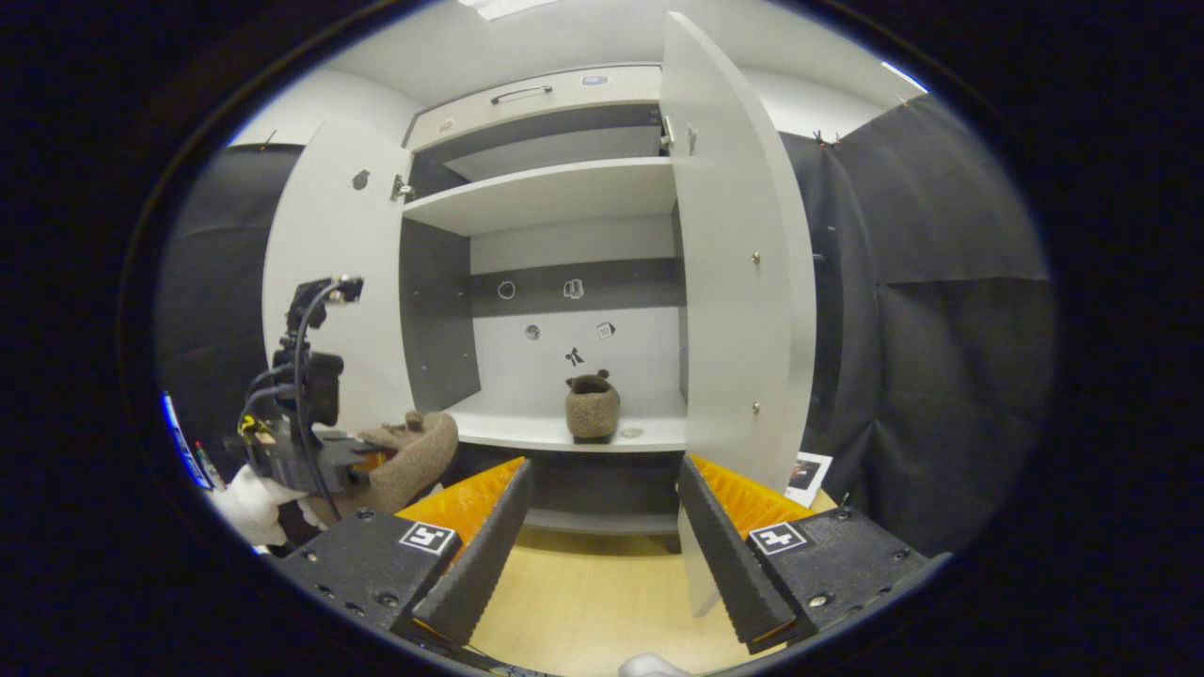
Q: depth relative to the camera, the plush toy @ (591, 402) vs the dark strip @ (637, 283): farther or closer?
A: Closer
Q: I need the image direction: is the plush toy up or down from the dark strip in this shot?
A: Down
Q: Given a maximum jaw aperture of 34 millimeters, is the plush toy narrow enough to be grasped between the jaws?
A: Nope
